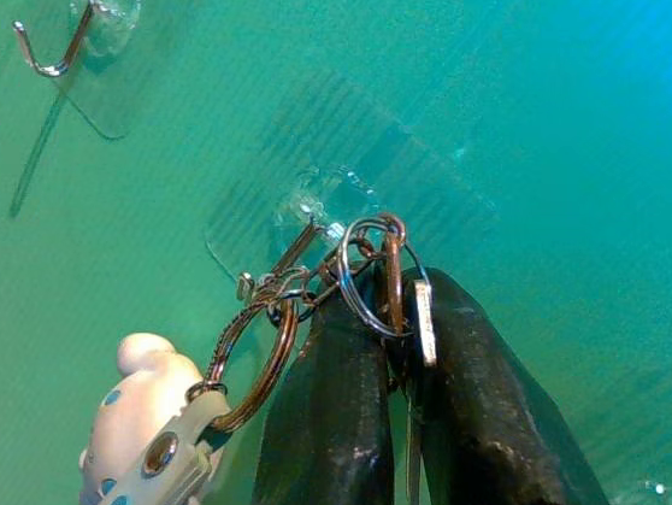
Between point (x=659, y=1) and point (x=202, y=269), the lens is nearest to point (x=659, y=1).
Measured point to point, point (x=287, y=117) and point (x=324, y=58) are 1.7 cm apart.
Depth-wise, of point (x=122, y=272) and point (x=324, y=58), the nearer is point (x=324, y=58).
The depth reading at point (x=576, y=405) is 9.9 cm.
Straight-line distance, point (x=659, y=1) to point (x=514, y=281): 5.9 cm.
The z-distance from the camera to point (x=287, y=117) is 12.4 cm.
